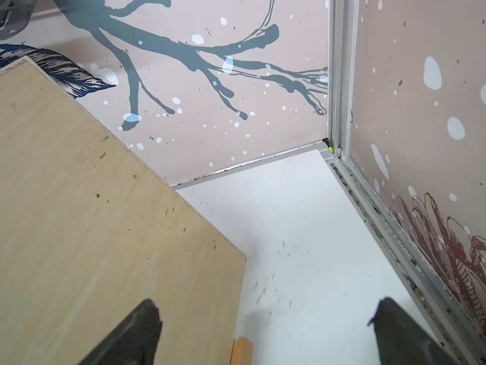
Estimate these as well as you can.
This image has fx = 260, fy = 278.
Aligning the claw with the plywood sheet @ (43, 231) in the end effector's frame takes 15 cm left and 3 cm down.
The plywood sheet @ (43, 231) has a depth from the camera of 18 cm.
